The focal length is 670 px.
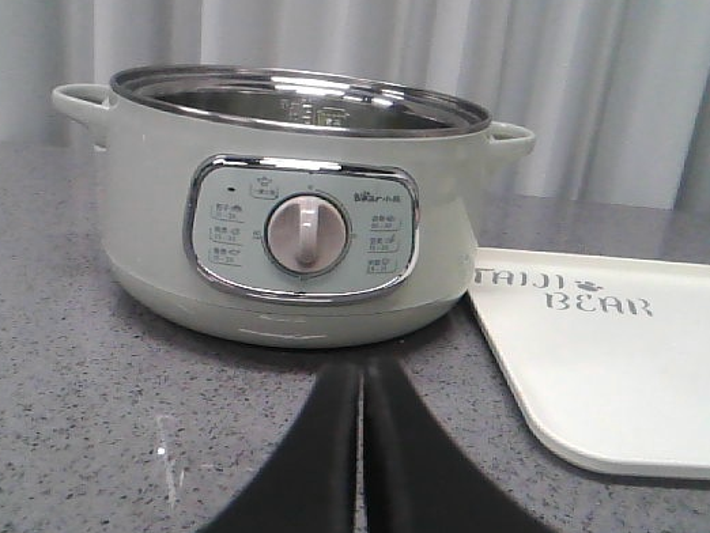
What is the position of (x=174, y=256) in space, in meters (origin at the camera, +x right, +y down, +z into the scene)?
(-0.092, -0.005, 0.346)

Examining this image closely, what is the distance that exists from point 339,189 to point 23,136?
607mm

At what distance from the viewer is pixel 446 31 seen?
2.397 feet

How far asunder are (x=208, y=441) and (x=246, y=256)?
0.09 meters

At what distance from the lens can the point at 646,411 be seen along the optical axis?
13.85 inches

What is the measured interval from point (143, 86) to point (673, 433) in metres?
0.36

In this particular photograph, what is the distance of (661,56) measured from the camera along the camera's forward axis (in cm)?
74.3

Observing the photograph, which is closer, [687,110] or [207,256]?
[207,256]

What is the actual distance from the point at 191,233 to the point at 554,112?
0.54 meters

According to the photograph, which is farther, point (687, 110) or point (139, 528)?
point (687, 110)

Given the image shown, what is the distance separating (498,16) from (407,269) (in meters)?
0.50

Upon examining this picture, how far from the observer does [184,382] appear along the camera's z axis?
1.140ft

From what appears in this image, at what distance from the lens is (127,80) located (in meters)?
0.41

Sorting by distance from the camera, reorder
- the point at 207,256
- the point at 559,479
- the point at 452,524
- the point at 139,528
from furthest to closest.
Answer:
1. the point at 207,256
2. the point at 559,479
3. the point at 139,528
4. the point at 452,524

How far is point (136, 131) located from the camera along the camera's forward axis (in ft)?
1.13

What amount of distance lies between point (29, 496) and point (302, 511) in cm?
23.4

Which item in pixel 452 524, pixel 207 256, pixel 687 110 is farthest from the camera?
pixel 687 110

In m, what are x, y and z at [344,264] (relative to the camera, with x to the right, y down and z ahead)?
(-0.005, -0.001, 0.335)

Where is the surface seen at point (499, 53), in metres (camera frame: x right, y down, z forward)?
(0.165, -0.242, 0.760)

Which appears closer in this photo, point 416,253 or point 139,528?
point 139,528

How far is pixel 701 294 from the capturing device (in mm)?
525

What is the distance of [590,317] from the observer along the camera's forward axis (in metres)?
0.46

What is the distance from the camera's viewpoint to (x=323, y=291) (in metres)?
0.34
